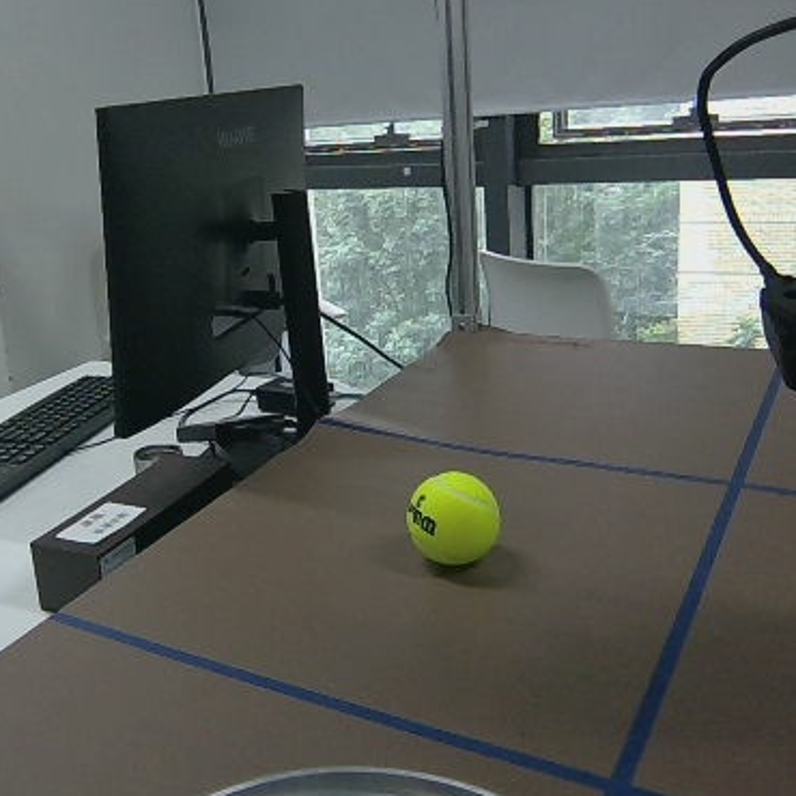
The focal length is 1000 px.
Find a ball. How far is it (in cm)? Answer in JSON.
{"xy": [455, 510], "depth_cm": 72.2}
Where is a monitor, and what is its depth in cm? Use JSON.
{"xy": [203, 173], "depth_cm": 106.9}
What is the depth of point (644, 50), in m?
2.319
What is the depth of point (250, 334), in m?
1.205
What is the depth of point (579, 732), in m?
0.551
